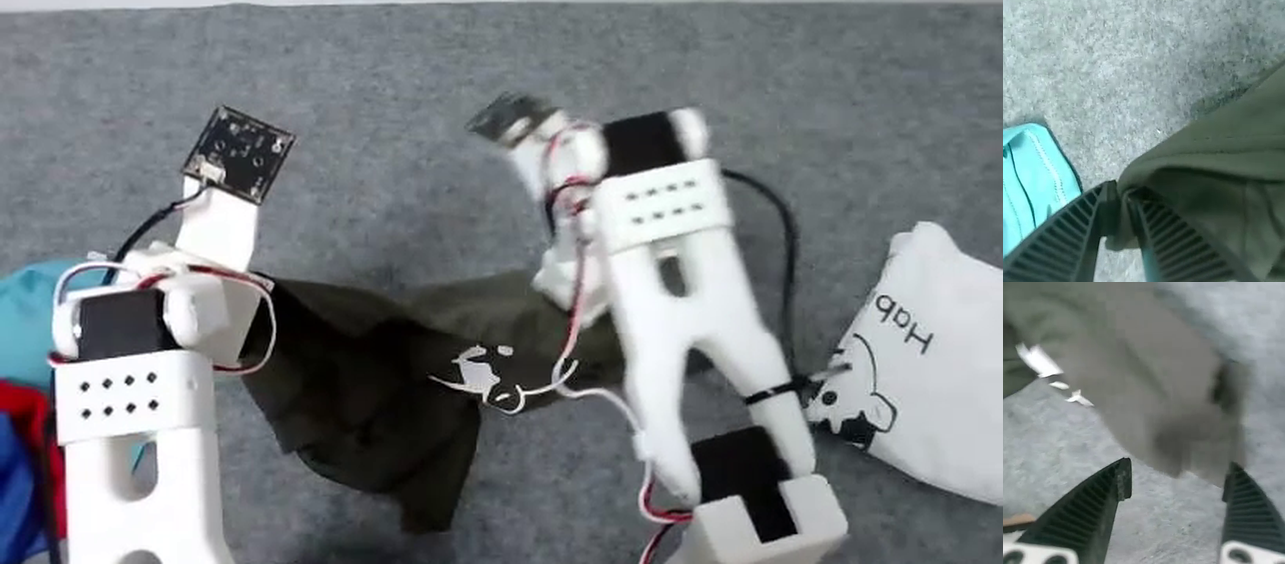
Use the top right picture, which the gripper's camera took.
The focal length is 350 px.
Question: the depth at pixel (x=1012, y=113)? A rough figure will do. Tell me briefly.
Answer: Close to 22 centimeters.

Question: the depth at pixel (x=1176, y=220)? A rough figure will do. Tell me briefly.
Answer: Close to 11 centimeters.

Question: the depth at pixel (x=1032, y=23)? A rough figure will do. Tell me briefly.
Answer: Close to 21 centimeters.

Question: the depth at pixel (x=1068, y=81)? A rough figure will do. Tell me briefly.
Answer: Close to 21 centimeters.

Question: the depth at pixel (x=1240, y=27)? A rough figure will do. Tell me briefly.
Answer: Close to 20 centimeters.

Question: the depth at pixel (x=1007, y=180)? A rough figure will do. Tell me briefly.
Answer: Close to 22 centimeters.

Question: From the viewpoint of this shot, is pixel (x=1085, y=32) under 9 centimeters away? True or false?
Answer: False.

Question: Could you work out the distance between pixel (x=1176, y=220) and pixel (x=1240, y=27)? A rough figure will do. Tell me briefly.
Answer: ~14 centimeters

